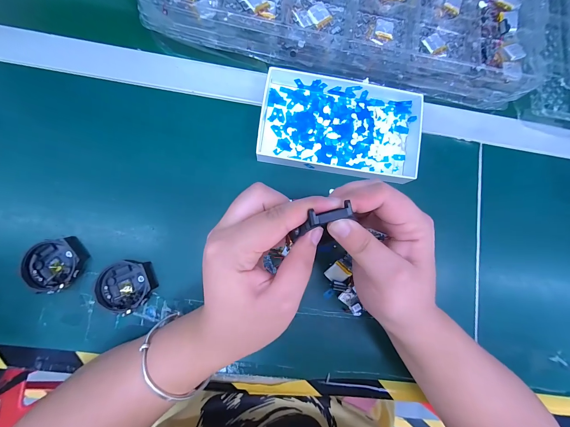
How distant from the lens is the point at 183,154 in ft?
0.924

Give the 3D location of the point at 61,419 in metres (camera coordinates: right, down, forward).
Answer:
(-0.156, 0.145, 0.178)

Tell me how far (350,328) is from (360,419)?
12.0 cm

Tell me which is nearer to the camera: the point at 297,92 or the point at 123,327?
the point at 123,327

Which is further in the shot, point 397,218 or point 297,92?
point 297,92

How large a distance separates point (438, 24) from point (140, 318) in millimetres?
461

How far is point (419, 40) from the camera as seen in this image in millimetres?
283

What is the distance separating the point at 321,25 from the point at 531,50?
0.782 feet

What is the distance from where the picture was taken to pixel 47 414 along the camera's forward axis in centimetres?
18.1

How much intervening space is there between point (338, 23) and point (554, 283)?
0.417 m

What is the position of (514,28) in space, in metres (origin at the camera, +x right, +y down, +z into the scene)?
(0.258, -0.208, 0.277)

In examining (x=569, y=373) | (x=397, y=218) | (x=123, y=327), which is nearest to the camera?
(x=397, y=218)

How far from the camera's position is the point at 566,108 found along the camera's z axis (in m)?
0.314

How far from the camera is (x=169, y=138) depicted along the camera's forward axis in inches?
11.16

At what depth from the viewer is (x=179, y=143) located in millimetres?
283

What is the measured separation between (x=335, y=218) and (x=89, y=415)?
21.9cm

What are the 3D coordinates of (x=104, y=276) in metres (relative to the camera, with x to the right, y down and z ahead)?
(-0.179, 0.063, 0.251)

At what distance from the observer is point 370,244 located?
0.158 metres

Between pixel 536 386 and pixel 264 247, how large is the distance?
1.213ft

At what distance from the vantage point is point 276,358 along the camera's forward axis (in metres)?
0.259

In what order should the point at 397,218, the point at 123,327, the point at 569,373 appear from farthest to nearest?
the point at 569,373 → the point at 123,327 → the point at 397,218

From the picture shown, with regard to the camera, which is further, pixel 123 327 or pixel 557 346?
pixel 557 346

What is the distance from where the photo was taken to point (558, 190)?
13.21 inches
